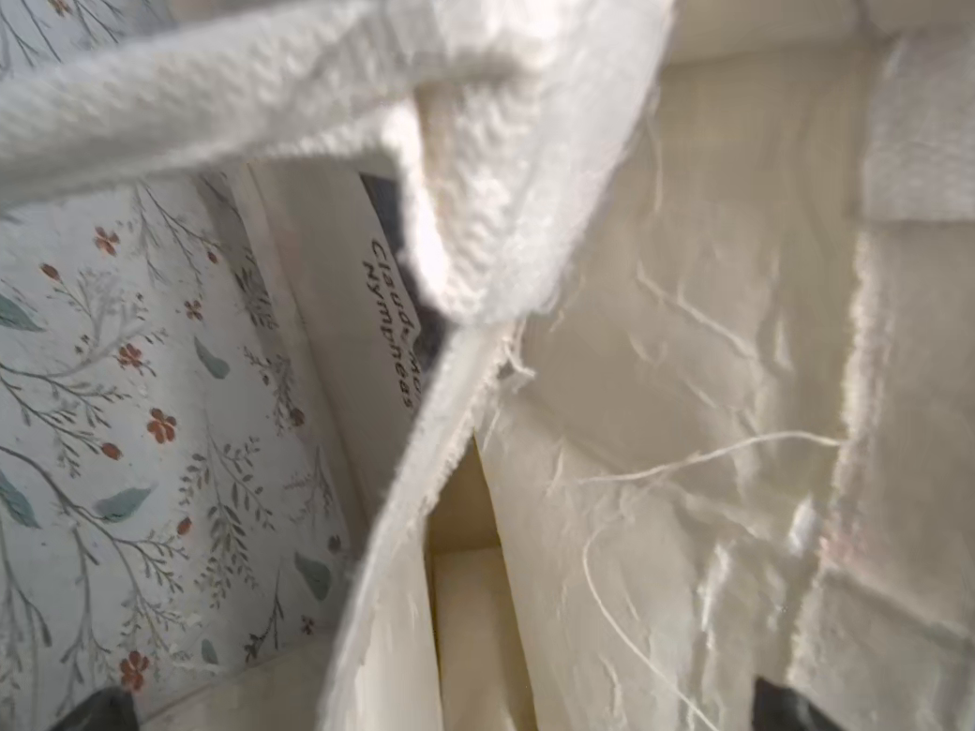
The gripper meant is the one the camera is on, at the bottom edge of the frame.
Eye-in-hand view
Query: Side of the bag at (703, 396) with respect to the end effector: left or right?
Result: right
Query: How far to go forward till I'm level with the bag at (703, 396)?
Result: ~68 millimetres
